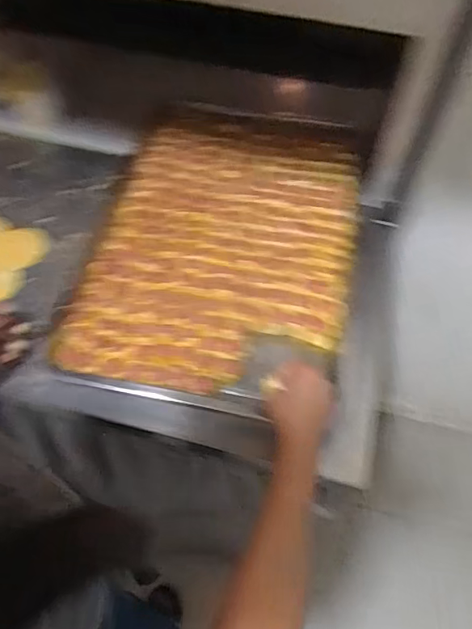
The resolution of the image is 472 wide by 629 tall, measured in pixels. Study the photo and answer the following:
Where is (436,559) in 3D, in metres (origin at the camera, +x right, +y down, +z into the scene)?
(0.517, 0.631, 1.275)

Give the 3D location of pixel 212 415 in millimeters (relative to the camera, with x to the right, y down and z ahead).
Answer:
(-30, 128, 626)

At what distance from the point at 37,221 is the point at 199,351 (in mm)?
378

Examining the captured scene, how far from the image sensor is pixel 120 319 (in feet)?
2.189

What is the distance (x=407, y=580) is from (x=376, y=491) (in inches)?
8.66

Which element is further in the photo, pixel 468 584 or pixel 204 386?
pixel 468 584

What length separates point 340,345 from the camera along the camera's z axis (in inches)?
26.59

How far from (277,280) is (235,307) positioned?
0.078 m

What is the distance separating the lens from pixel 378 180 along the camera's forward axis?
2.759ft

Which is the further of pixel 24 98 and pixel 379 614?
pixel 379 614

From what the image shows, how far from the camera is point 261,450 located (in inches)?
24.23

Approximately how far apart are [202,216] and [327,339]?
28.1 centimetres

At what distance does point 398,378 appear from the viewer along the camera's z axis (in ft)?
4.515

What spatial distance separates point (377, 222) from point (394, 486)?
0.846 m

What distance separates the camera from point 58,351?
0.636 meters

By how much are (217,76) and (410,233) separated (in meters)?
0.564

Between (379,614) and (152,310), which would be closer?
(152,310)

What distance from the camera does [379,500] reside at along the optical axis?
1.346 metres

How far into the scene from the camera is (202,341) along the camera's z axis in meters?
0.655

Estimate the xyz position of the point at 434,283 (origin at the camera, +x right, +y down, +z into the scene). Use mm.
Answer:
(446, -70, 1113)

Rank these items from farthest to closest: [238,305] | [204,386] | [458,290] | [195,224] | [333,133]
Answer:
[458,290] > [333,133] > [195,224] > [238,305] > [204,386]

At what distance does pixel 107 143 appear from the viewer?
0.924m

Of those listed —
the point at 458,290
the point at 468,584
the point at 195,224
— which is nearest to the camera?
the point at 195,224
